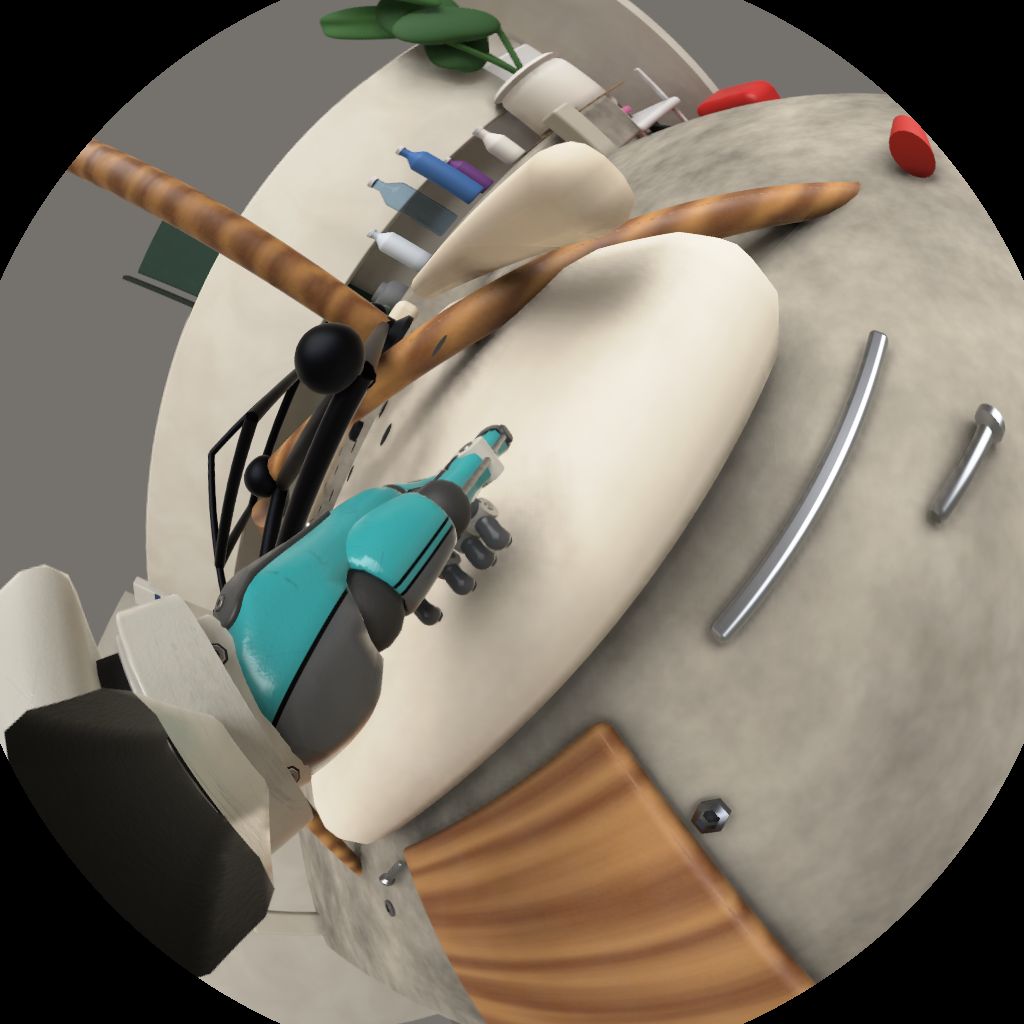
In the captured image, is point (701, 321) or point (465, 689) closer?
point (701, 321)

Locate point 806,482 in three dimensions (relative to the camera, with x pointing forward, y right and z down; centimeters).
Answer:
(13.7, 16.3, -1.6)

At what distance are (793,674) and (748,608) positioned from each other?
0.04 m

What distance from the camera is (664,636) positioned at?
0.583 ft

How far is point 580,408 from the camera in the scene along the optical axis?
0.468 feet

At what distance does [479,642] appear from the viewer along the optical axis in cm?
15.6

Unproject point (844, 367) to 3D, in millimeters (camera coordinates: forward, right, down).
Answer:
(123, 207, -90)

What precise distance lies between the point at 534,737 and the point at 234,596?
0.24m

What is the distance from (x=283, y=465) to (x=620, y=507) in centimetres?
34.2

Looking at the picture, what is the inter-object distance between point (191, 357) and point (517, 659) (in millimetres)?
1642

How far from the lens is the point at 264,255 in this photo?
0.756ft

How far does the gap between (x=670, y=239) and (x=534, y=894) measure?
0.43m

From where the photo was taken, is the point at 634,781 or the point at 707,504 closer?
the point at 634,781

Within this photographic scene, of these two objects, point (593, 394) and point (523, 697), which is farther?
point (523, 697)

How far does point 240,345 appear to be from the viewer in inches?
36.45

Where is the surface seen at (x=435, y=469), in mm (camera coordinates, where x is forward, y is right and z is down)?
(238, -55, -31)

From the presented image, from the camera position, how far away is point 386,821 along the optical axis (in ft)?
0.68

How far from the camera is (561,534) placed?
0.469 feet

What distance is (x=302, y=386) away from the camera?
1.39 meters

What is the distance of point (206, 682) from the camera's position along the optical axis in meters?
0.02

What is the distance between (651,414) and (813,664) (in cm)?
14.6
